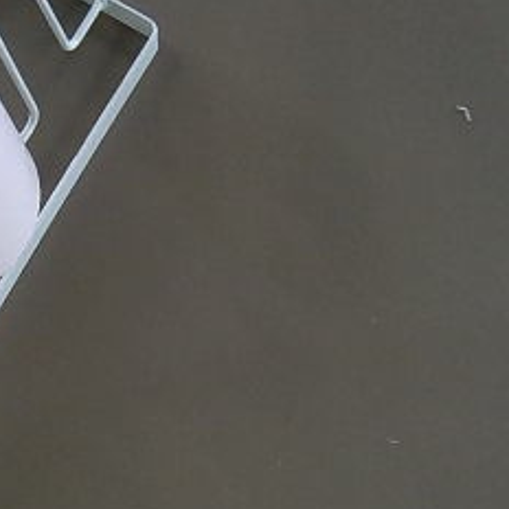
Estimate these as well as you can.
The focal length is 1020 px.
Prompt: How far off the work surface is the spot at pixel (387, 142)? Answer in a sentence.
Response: It's 0.0 inches up.

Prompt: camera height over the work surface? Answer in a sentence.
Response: The camera is at 15.6 inches.

